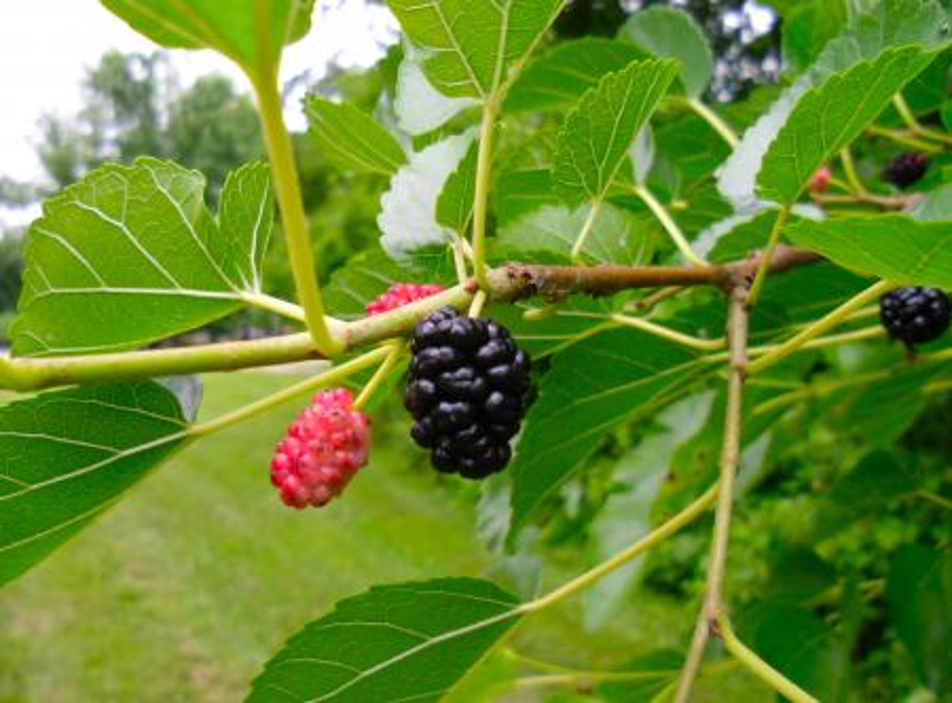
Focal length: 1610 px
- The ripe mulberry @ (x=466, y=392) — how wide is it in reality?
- 17 millimetres.
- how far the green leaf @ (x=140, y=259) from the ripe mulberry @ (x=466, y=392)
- 47 millimetres.
